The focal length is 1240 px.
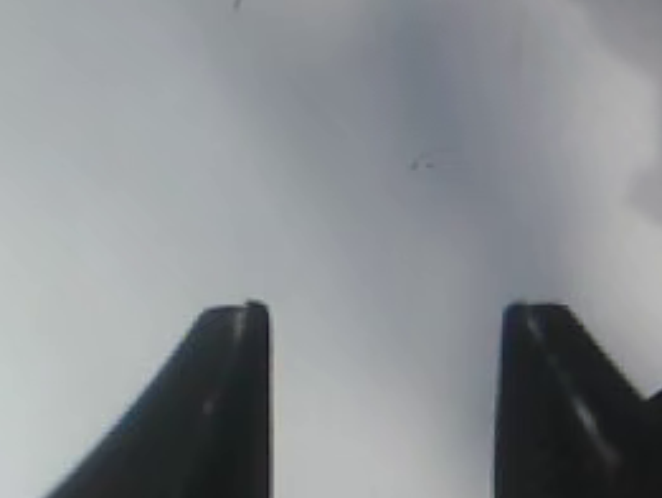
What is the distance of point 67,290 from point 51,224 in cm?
1.6

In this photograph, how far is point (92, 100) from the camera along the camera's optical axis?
28.6 cm

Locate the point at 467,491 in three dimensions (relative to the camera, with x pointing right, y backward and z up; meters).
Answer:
(0.035, -0.333, -0.061)

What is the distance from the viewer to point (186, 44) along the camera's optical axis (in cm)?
28.7

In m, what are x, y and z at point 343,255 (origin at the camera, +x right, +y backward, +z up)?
(0.003, -0.309, -0.001)

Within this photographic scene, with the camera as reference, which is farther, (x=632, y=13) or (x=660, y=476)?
(x=632, y=13)

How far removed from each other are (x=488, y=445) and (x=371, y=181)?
0.077 meters

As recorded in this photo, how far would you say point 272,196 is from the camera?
0.988 feet

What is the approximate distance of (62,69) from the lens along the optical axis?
0.927 feet

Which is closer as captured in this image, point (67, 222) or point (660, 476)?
point (660, 476)

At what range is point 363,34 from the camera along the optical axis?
295 mm

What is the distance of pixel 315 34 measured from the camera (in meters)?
0.292

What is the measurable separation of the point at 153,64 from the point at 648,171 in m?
0.131

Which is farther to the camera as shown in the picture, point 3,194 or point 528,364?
point 3,194

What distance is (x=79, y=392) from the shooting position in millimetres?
302

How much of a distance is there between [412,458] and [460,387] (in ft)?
0.070

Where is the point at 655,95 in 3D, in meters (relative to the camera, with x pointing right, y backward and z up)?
(0.084, -0.320, 0.040)

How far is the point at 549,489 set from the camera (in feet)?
0.326

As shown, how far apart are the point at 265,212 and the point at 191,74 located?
3.8 centimetres

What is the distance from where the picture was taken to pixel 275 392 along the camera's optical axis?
0.314 metres

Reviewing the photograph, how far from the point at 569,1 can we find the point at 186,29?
97mm
